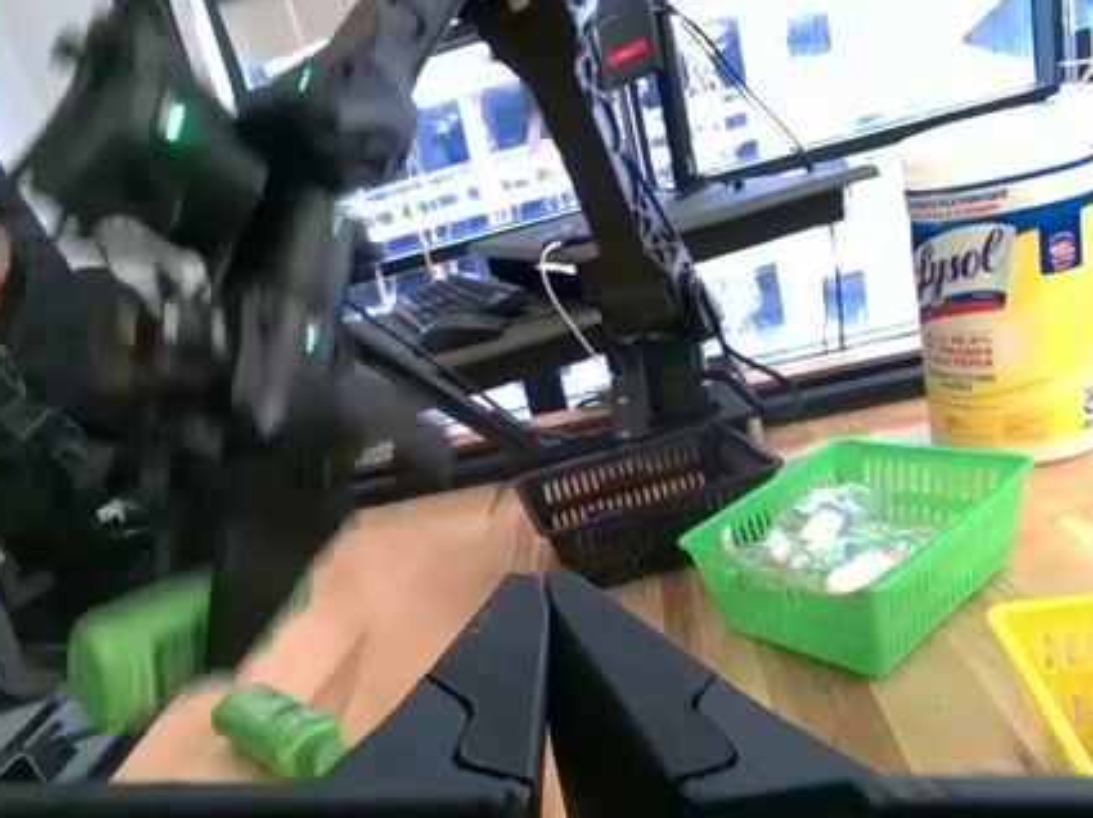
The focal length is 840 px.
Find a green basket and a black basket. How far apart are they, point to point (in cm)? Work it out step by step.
Green basket: at (952, 487), depth ~ 45.6 cm
Black basket: at (649, 472), depth ~ 62.5 cm
Gap in the image plane ~ 13.1 cm
Depth gap = 62.5 - 45.6 = 16.9 cm
Total distance = sqrt(gap in the image plane**2 + depth gap**2) = sqrt(13.1**2 + 16.9**2) = 21.4 cm
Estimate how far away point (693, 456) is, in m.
0.624
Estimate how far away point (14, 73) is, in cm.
326.6
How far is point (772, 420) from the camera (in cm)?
74.7
